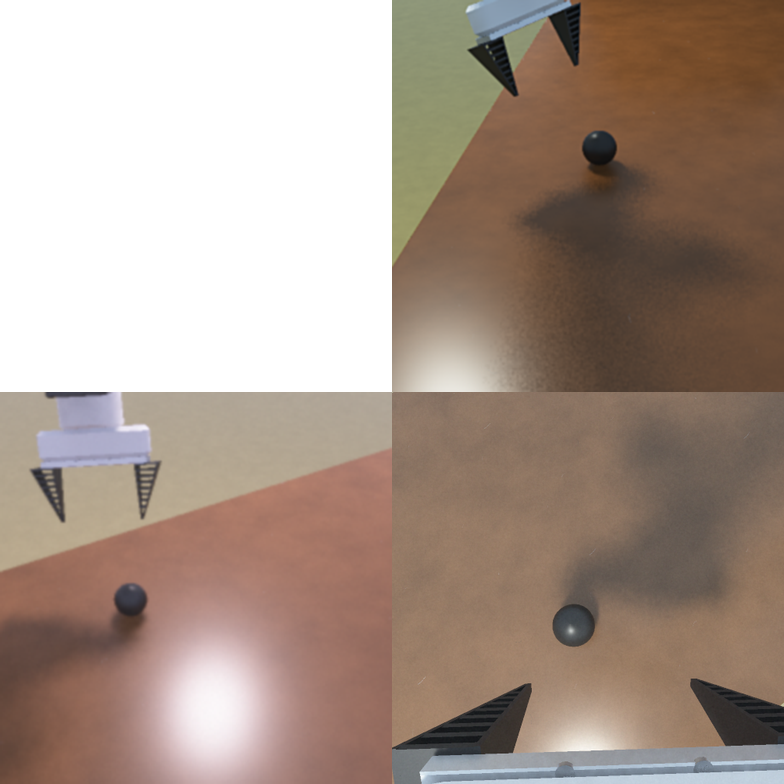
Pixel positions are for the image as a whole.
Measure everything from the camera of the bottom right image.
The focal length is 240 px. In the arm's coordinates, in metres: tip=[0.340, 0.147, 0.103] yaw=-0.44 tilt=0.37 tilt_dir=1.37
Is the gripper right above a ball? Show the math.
Ball: pixel (573, 625)
Spot straight below the gripper: (611, 670)
Offset right in the image ~ -0.027 m
Offset up in the image ~ 0.036 m
Image right, in the arm's axes = (cos(yaw), sin(yaw)) = (cos(-0.44), sin(-0.44)) = (0.905, -0.426)
Image up, in the arm's axes = (-sin(yaw), cos(yaw)) = (0.426, 0.905)
Move = offset right * image right + offset up * image up = -0.027 * (0.905, -0.426) + 0.036 * (0.426, 0.905) = (-0.009, 0.044) m
Target = tip + move = (0.340, 0.147) + (-0.009, 0.044) = (0.331, 0.191) m
Distance to move = sqrt((-0.009)**2 + 0.044**2) = 0.045 m
Lined up (within 0.02 m)? 0.045 >= 0.02, so no
